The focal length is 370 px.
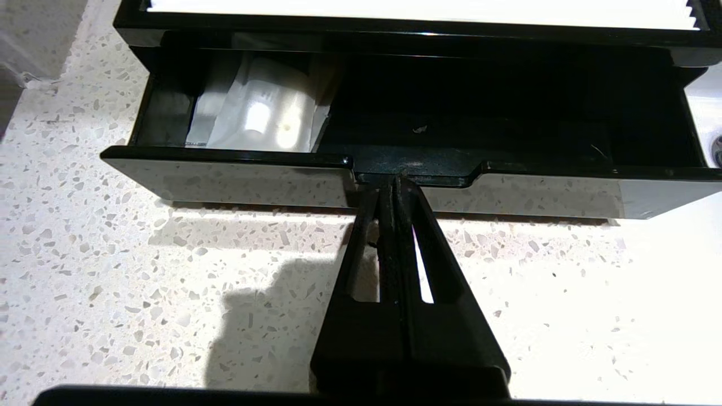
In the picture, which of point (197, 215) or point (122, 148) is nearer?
point (122, 148)

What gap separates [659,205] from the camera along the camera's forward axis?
0.15 metres

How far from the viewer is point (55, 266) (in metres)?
0.17

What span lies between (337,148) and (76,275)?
0.430ft

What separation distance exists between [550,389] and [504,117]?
0.12 metres

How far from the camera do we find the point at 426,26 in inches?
4.93

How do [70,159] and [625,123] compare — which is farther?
[70,159]

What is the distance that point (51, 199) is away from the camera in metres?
0.18

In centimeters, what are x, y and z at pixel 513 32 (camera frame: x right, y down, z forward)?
(5.2, -6.1, 12.4)

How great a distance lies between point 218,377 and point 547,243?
156mm

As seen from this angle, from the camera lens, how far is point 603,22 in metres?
0.13

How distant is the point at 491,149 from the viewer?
0.17 m

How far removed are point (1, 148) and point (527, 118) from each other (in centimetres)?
26.5

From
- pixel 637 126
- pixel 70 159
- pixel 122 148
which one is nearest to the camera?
pixel 122 148

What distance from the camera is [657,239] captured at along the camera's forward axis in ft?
0.56

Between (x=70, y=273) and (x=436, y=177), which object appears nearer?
(x=436, y=177)

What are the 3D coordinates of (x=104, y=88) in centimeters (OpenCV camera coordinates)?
(-14.1, -6.7, 19.9)

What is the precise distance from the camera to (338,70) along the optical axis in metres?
0.16

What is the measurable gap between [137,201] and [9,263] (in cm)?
6.1

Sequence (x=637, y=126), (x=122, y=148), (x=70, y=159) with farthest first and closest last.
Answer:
(x=70, y=159)
(x=637, y=126)
(x=122, y=148)

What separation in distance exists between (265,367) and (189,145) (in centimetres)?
10.1

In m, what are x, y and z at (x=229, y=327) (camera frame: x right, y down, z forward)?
(-0.057, 0.051, 0.157)

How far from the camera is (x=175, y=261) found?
0.17m
